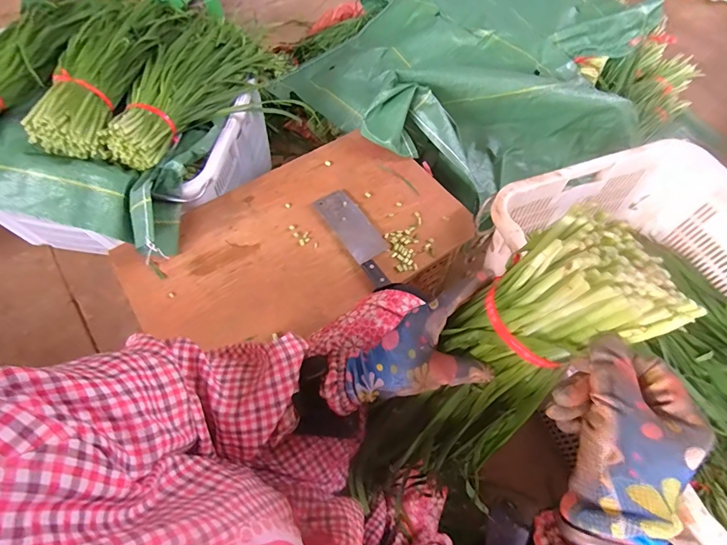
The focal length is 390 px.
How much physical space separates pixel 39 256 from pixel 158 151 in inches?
24.03

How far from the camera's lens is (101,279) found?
1005mm

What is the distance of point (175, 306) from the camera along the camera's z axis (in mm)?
661

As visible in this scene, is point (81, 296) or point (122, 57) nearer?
point (122, 57)

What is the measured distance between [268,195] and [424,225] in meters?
0.31

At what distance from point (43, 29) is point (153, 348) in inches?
30.61

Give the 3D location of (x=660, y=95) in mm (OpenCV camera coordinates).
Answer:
(931, -555, 1236)

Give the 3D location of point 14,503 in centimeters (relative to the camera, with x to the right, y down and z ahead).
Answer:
(-14.7, 9.7, 16.5)

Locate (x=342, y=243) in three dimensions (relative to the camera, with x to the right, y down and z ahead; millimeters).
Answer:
(-39, -54, 731)

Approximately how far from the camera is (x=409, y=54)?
1153 millimetres

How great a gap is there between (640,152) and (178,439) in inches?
36.15

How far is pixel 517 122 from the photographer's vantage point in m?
0.96

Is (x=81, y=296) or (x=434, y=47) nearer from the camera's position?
(x=81, y=296)

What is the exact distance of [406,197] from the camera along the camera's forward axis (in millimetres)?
793

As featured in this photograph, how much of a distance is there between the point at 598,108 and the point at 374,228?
642 millimetres

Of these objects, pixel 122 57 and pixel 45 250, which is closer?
pixel 122 57

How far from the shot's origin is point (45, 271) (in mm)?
1021

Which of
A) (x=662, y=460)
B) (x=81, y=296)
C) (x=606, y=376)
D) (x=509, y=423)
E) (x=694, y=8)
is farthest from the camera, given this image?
(x=694, y=8)

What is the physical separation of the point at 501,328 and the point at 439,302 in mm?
64

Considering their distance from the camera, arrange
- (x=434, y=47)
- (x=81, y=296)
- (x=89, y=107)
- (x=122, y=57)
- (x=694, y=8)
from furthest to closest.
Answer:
(x=694, y=8)
(x=434, y=47)
(x=81, y=296)
(x=122, y=57)
(x=89, y=107)

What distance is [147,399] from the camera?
27.5 cm

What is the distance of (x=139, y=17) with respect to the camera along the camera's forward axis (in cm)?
76.5

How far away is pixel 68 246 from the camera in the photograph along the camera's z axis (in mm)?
1002
